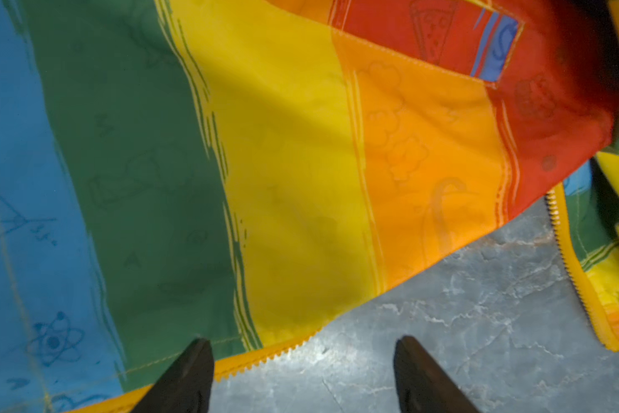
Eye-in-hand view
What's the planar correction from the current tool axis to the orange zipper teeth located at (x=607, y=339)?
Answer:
Right 22.0 cm / down 8.5 cm
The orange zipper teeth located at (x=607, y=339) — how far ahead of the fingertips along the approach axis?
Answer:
7.0 cm
